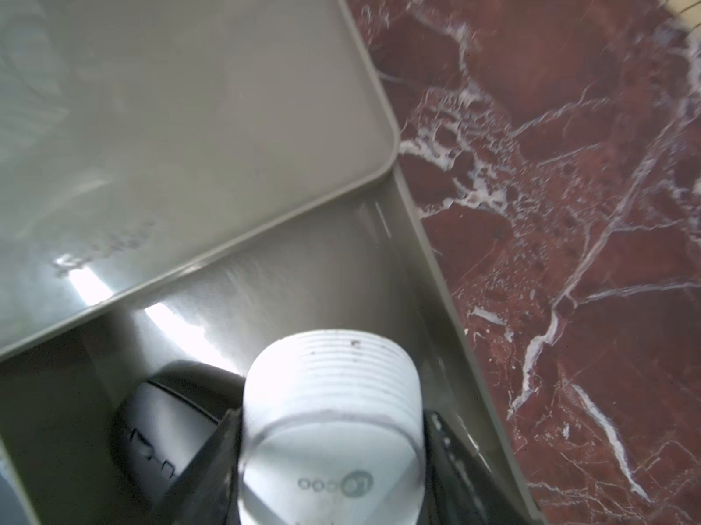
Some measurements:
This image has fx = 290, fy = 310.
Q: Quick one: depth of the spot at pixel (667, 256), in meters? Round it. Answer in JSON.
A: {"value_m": 0.33}
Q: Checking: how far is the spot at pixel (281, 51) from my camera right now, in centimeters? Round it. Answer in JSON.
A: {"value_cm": 11}
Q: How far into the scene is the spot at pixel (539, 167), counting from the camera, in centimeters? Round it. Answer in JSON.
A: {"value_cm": 33}
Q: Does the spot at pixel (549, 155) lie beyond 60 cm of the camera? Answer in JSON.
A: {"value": false}
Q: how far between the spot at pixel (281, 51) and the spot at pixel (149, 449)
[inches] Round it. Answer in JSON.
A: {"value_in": 7}
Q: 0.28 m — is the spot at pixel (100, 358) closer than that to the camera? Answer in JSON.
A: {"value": true}
